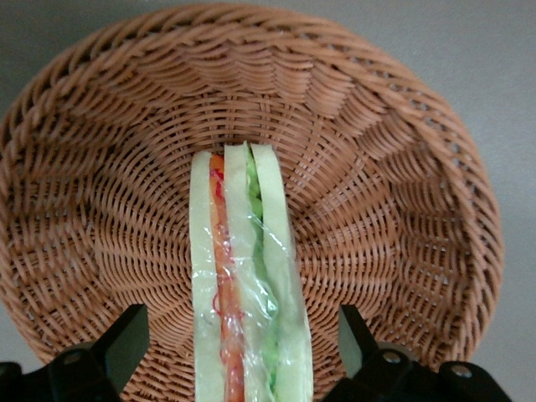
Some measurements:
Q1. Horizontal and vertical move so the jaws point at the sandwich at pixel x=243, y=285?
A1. left by 0.001 m; up by 0.017 m

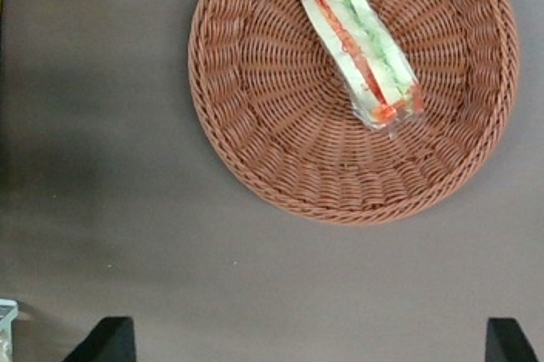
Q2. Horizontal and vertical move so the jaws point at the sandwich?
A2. right by 0.014 m; up by 0.068 m

